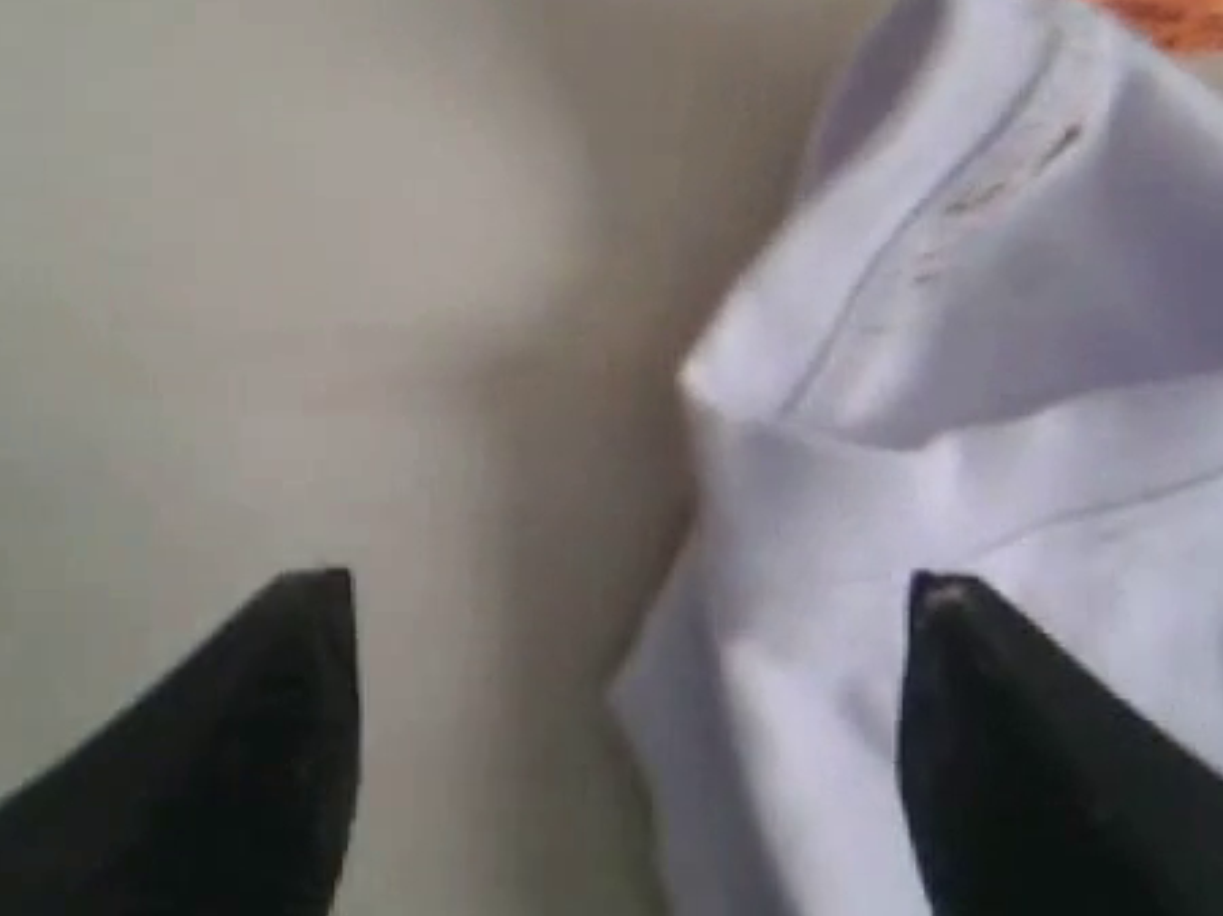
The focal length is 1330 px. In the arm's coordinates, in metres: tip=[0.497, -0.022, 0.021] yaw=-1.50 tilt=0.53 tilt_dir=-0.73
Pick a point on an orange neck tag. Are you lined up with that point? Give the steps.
Orange neck tag: at (1172, 1)
Going straight down, the gripper lands at: (494, 577)
Gap right in the picture ≈ 0.105 m
Gap up in the picture ≈ 0.079 m
Picture right, in the arm's axes = (cos(yaw), sin(yaw)) = (cos(-1.50), sin(-1.50)) = (0.071, -0.997)
Picture up, in the arm's axes = (-sin(yaw), cos(yaw)) = (0.997, 0.071)
Move = gap right × picture right + gap up × picture up = 0.105 × (0.071, -0.997) + 0.079 × (0.997, 0.071) = (0.086, -0.099) m
Target = tip + move = (0.497, -0.022) + (0.086, -0.099) = (0.583, -0.121) m
Distance to move = √(0.086² + (-0.099)²) = 0.131 m
Lined up (within 0.02 m)? 0.131 ≥ 0.02, so no
